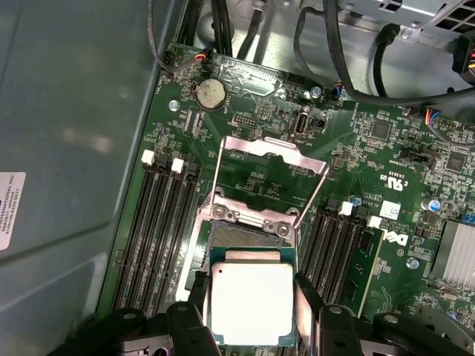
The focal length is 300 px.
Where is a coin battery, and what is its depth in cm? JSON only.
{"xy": [210, 94], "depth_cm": 20.6}
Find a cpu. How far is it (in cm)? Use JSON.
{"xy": [251, 305], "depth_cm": 14.7}
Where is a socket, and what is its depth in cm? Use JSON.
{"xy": [251, 236], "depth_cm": 20.9}
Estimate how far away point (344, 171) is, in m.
0.21
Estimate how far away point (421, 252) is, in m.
0.21
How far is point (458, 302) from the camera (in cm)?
21.4
